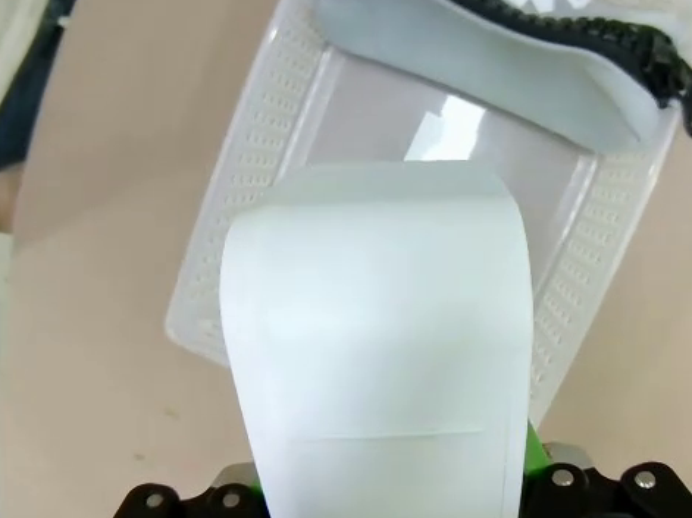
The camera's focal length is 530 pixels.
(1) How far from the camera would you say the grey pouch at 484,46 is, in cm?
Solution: 24.1 cm
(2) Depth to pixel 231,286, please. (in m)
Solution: 0.078 m
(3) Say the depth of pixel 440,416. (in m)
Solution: 0.079 m
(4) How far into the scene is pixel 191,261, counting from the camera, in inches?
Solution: 11.3 in
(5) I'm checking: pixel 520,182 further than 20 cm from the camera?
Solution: Yes
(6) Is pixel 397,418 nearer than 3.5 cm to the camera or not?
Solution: No
